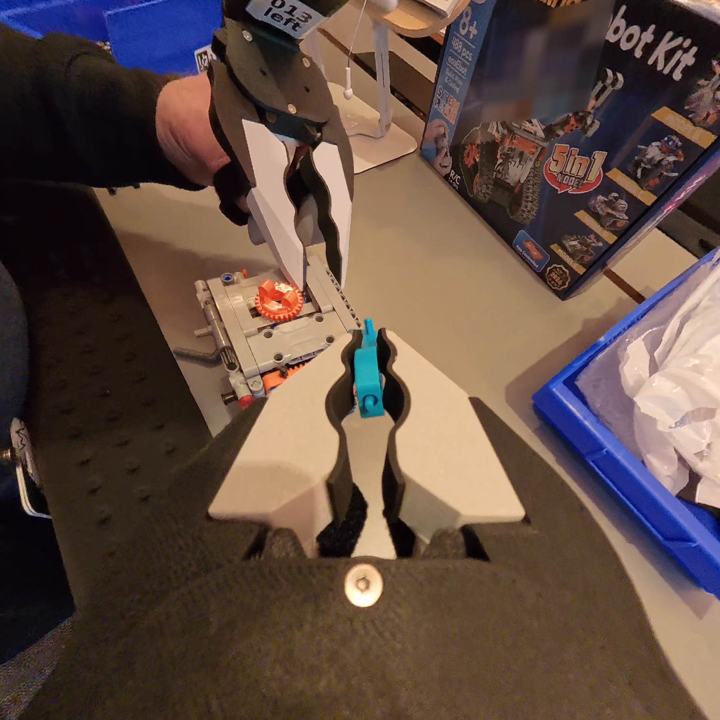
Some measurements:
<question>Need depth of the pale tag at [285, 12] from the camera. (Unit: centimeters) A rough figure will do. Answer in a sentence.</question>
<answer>Measured from the camera, the pale tag at [285, 12] is 19 centimeters away.</answer>
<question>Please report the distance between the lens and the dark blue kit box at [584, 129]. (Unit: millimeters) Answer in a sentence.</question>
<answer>The dark blue kit box at [584, 129] lies at roughly 294 millimeters from the camera.</answer>
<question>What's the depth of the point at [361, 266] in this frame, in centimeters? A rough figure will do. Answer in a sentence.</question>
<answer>The point at [361, 266] has a depth from the camera of 37 centimeters.</answer>
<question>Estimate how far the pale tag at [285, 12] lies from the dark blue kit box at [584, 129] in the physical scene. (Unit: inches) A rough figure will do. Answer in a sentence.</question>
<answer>Measured in 3D, the distance from the dark blue kit box at [584, 129] to the pale tag at [285, 12] is 11 inches.</answer>
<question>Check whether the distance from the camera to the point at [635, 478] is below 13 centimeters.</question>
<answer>No</answer>
